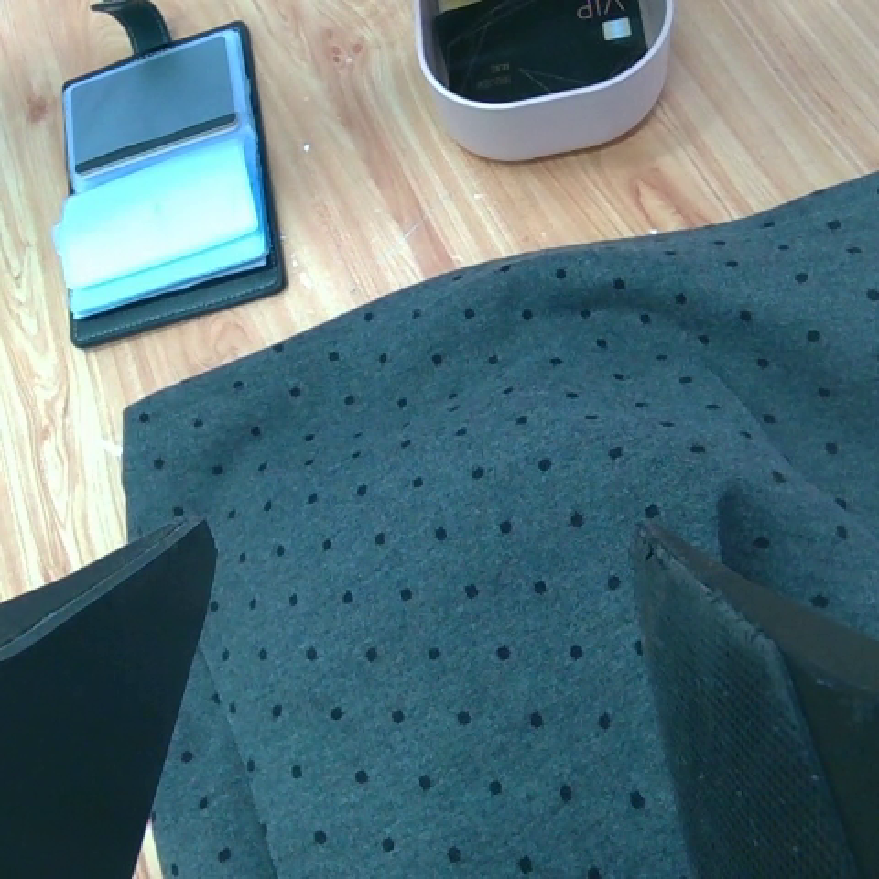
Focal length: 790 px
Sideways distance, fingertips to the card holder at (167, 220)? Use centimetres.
12 cm left
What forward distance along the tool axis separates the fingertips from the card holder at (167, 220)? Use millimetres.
221 mm
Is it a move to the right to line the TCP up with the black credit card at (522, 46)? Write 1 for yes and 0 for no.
1
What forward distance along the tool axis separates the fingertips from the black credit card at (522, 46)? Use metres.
0.27 m
